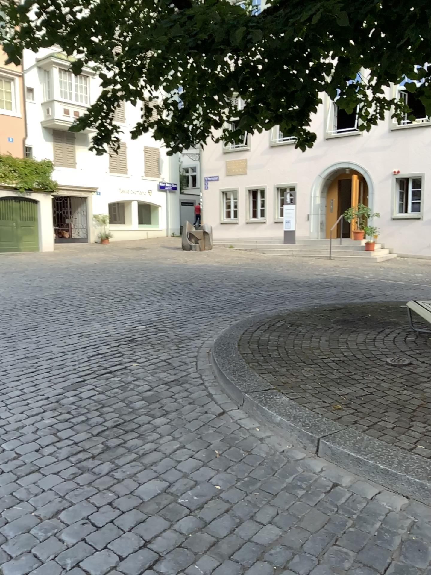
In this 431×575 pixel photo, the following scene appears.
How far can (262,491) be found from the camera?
2.48m

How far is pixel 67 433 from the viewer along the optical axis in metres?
3.19

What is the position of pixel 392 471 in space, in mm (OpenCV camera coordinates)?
(932, 981, 2521)

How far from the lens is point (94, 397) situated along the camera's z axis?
150 inches

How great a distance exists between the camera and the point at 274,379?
392cm

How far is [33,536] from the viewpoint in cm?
218

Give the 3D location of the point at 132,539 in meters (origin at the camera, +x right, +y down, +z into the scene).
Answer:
(-0.38, 1.14, 2.14)

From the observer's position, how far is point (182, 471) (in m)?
2.69

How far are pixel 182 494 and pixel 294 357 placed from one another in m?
2.30

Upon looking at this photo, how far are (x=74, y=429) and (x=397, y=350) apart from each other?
123 inches

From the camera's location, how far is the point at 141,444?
3.01 metres

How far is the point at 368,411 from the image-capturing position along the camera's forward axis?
326 centimetres

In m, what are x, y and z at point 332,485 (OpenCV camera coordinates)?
(0.61, 1.05, 2.51)

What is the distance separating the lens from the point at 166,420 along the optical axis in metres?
3.38

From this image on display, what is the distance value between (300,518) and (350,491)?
0.34 metres

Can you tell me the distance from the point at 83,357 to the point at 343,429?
2820 millimetres
